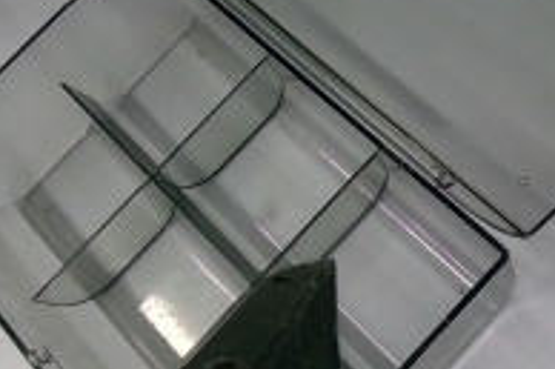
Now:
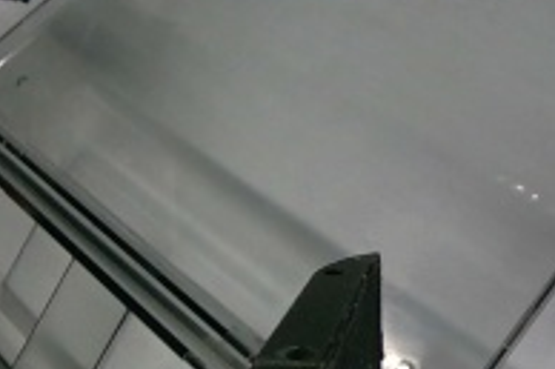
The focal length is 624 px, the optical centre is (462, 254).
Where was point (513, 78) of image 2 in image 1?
out of view
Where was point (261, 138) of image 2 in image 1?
[390, 31]
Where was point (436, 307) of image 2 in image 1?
[513, 169]
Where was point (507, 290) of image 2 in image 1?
out of view
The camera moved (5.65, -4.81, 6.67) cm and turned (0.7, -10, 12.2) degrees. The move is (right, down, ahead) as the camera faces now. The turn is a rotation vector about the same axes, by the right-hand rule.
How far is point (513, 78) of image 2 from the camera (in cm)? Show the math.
In image 1: out of view, so can't triangulate
Depth by eye ≈ 15.6 cm
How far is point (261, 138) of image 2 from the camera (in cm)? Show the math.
In image 1: (390, 31)
Lens distortion: small
With the camera's turn undone = (390, 31) rotated by (-0.7, 10, -12.2) degrees = (455, 50)
Disparity in x = 455 - 261 = 194 px
Pixels from centre = 455 - 462 = -7 px
Depth = (focal length × move right - pixels from centre × move ahead) / disparity = (624 × 5.65 - (-7) × 6.67) / 194 = (3525.6 - (-46.69)) / 194 = 3572.29 / 194 = 18.4 cm
